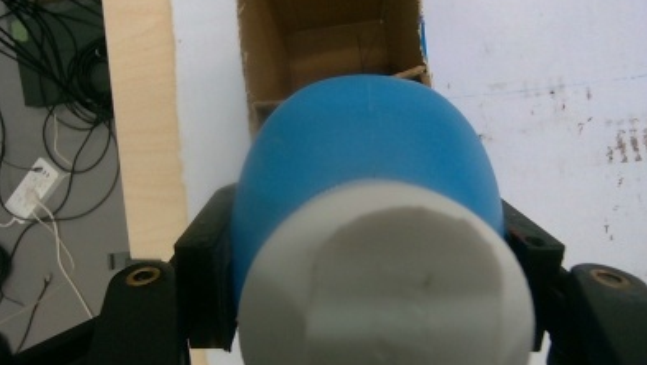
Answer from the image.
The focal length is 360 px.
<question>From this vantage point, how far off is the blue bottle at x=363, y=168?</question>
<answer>7 centimetres</answer>
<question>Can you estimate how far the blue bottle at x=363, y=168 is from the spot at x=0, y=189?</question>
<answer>153 centimetres</answer>
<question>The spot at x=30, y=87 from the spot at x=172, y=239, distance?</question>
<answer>107 centimetres</answer>
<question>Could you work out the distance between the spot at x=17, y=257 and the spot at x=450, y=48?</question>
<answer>147 centimetres</answer>
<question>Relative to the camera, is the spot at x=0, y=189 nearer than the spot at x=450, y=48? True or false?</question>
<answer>false</answer>
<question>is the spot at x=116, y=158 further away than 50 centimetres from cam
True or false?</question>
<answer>true</answer>
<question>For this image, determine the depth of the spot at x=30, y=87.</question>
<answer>109 centimetres</answer>
